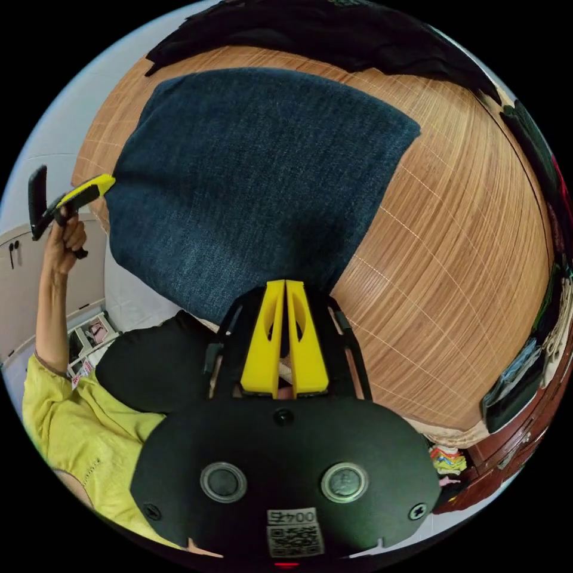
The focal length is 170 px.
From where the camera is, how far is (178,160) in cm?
15.4

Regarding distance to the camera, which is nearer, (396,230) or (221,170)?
(221,170)

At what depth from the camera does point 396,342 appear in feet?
0.813

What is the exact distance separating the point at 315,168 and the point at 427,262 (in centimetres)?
22.4

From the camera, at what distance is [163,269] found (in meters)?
0.201

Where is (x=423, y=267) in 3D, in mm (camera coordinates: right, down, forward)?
(222, -37, 209)

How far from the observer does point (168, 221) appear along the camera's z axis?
18.6 cm

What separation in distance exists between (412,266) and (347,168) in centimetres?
18.2

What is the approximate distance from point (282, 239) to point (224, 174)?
10.3cm

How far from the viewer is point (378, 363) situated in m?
0.261

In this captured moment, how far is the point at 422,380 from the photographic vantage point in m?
0.250

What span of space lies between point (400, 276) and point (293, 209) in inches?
7.54

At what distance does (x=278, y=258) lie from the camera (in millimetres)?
176

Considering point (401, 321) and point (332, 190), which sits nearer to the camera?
point (332, 190)

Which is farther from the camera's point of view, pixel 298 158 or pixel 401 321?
pixel 401 321

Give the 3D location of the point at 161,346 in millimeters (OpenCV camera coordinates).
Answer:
(-246, 112, 269)

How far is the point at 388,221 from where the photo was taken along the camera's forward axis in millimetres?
203

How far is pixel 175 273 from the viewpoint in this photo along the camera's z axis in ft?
0.657

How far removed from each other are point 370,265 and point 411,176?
6.39 inches

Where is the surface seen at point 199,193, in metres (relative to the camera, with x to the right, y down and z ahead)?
(-0.104, -0.118, 0.168)

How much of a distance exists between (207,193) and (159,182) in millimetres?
101
